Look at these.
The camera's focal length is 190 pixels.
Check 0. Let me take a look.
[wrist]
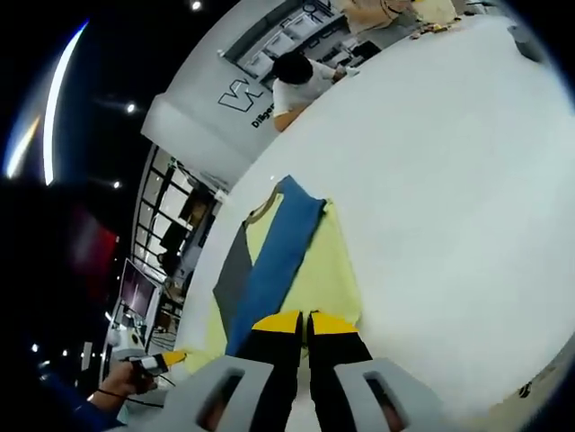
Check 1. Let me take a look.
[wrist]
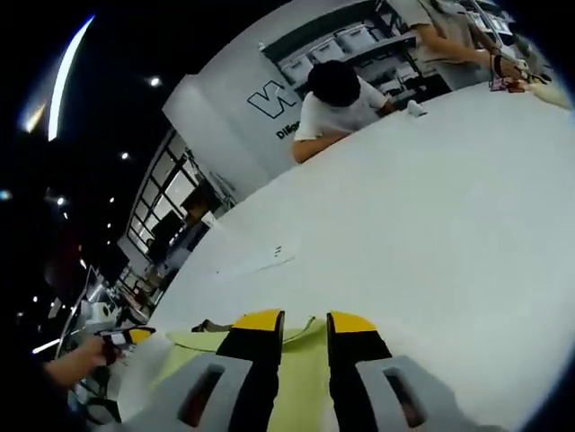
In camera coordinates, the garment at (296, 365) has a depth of 14 cm.
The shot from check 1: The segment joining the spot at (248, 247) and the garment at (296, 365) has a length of 33 cm.
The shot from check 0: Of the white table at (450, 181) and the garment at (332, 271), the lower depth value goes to the white table.
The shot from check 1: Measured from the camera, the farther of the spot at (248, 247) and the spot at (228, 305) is the spot at (248, 247).
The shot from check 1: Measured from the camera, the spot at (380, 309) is 15 cm away.
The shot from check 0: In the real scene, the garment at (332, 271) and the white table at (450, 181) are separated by 15 cm, point to point.
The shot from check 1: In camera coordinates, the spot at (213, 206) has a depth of 244 cm.
